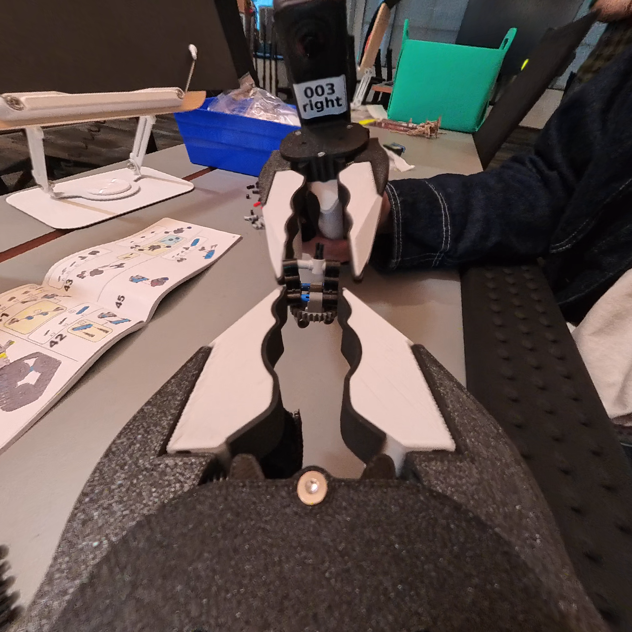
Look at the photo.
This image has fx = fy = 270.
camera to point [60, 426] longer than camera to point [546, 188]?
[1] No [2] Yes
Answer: 1
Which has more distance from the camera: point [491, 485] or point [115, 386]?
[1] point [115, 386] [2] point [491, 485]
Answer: 1
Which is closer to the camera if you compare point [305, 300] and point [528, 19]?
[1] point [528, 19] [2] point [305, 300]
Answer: 2
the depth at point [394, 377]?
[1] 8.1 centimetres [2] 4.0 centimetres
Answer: 1
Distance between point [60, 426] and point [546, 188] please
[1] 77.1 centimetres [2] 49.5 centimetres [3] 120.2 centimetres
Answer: 2
